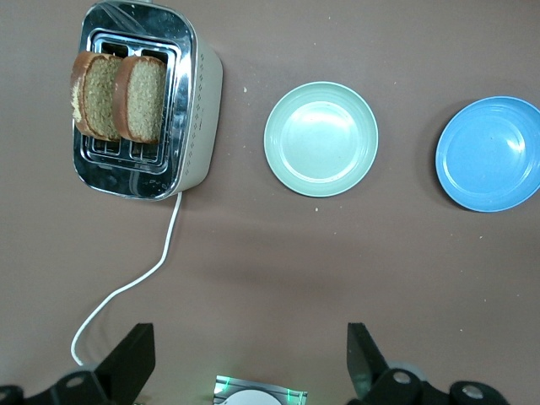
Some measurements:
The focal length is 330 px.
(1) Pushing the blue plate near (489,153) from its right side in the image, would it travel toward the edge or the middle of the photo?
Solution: the middle
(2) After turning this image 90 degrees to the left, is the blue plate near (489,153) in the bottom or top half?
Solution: top
